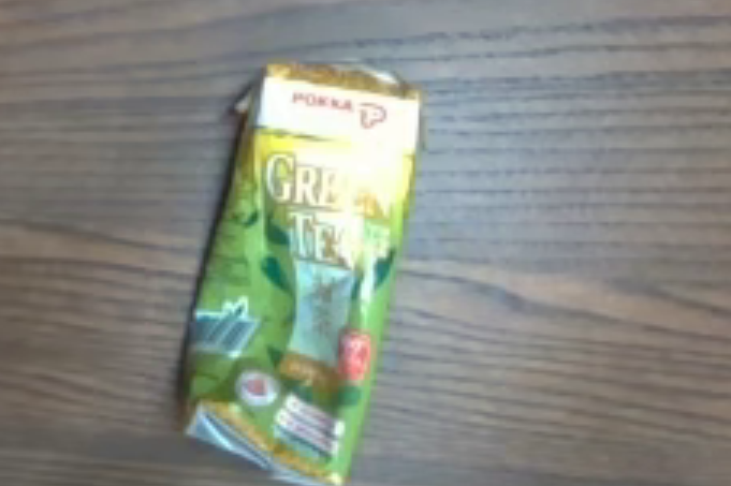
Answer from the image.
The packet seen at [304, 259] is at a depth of 0.34 m.
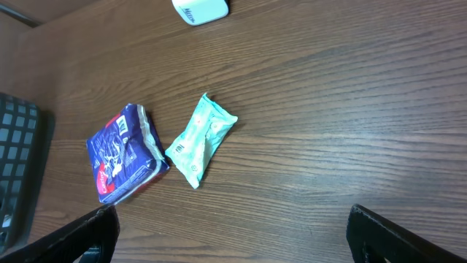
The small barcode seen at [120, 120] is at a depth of 0.40 m.
